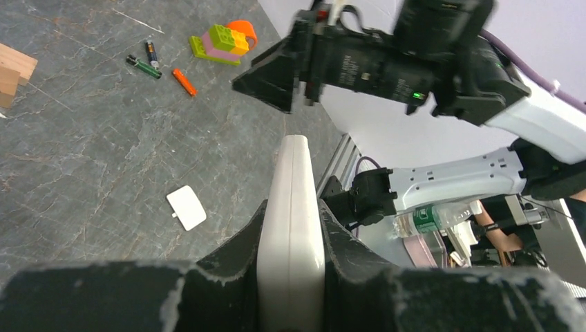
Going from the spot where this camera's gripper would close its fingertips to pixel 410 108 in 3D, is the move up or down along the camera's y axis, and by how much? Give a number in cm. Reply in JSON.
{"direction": "up", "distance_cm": 8.1}

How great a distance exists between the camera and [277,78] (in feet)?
1.014

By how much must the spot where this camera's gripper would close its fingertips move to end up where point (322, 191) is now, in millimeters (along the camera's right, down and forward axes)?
(54, 34, 481)

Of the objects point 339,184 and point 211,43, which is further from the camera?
point 339,184

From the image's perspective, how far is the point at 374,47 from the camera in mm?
286

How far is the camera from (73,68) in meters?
0.316

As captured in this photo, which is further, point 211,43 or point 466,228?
point 466,228

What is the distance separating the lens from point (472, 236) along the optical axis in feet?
4.479

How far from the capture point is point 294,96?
0.321 m

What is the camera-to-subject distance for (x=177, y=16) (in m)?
0.466

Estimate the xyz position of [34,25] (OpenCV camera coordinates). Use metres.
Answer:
(-0.266, -0.143, 0.300)

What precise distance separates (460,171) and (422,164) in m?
0.356

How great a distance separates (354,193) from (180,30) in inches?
15.54

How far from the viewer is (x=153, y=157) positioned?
0.354m

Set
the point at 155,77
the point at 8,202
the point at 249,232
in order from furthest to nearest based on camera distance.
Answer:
the point at 155,77 → the point at 8,202 → the point at 249,232

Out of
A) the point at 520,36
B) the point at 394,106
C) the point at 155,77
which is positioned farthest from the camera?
the point at 394,106

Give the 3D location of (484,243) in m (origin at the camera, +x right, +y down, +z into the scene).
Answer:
(0.978, 0.402, 1.550)

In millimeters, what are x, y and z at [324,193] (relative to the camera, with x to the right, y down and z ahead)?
(56, 55, 624)

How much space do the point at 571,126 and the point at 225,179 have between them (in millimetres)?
437

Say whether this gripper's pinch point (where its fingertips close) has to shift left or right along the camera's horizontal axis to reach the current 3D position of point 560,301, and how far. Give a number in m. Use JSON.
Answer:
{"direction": "right", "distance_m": 0.030}

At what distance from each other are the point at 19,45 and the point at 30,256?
0.200m

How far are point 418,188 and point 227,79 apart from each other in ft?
1.212

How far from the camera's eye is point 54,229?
25.7cm

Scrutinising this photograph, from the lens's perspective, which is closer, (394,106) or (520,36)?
(520,36)

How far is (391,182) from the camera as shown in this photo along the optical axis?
507 mm

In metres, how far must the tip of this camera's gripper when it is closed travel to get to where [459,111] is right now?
0.232

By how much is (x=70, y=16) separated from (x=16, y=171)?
0.628 feet
